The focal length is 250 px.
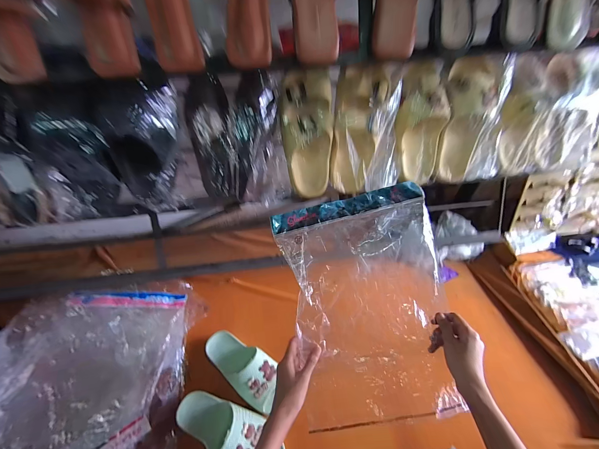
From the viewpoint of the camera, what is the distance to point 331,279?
16.90 inches

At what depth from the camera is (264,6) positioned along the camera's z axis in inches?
13.66

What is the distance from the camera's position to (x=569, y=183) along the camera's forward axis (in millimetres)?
718

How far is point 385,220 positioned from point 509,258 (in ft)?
2.053

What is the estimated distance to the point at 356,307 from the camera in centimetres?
44.4

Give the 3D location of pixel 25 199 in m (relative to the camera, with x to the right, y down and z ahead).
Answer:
(-0.499, -0.045, 0.461)

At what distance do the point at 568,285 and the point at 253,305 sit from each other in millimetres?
923

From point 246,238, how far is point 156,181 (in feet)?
1.555

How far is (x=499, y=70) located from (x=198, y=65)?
21.34 inches

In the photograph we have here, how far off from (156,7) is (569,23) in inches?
23.89

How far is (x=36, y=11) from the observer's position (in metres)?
0.317

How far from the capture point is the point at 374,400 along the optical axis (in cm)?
39.2

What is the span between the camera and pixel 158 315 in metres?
0.671

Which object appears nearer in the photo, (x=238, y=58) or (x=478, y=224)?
(x=238, y=58)

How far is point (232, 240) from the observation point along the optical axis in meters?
0.892

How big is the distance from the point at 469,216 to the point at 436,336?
656 millimetres

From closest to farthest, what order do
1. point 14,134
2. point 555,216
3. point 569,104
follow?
1. point 14,134
2. point 569,104
3. point 555,216

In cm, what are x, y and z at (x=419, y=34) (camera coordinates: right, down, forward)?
(18.6, -29.5, 39.4)

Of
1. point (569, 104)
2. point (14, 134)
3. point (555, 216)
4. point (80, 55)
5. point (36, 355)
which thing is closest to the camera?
point (80, 55)

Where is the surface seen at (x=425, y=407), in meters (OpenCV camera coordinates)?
(0.188, 0.274, 0.380)

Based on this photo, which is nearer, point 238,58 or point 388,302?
point 238,58

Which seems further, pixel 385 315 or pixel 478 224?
pixel 478 224

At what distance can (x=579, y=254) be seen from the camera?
2.610ft
